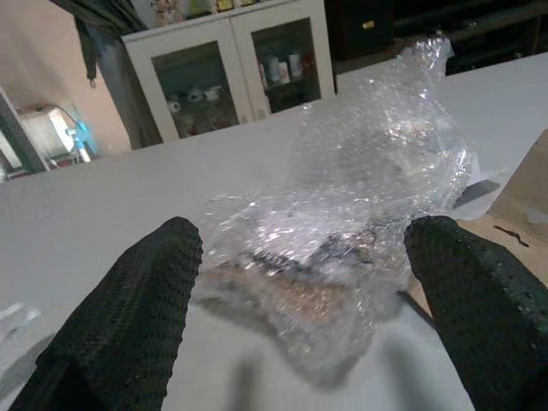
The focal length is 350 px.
dist the bubble wrap at [360, 223] to the surface at [336, 135]: 88 mm
camera depth of the bubble wrap at [360, 223]: 195 mm
the surface at [324, 68] depth value: 1195 mm
farther object (the surface at [149, 286] | the surface at [270, 398]): The surface at [270, 398]
the surface at [290, 300] depth from viewpoint: 186 mm
foreground pick, the surface at [419, 222] vs the surface at [336, 135]: The surface at [419, 222]
the surface at [385, 256] depth value: 192 mm
